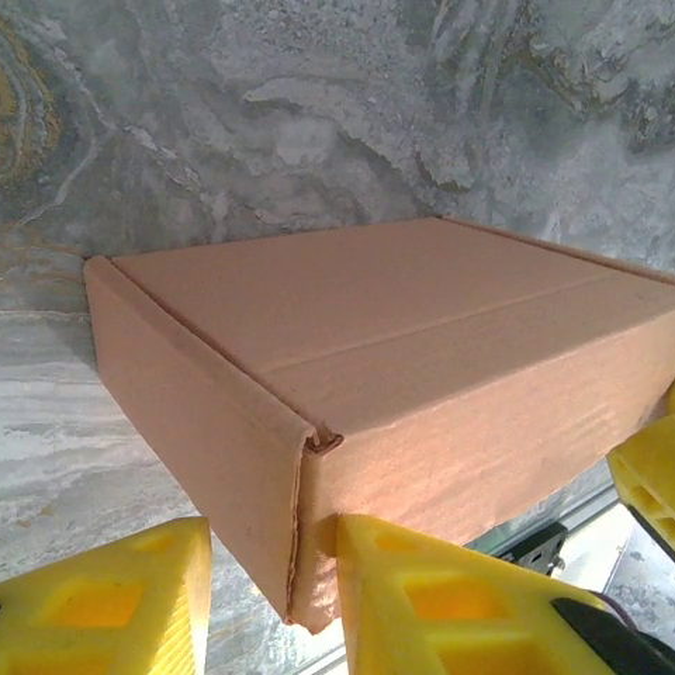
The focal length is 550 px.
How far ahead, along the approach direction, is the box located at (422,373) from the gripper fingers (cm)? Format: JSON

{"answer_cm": 2.1}

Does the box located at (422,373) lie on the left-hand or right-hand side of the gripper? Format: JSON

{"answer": "right"}

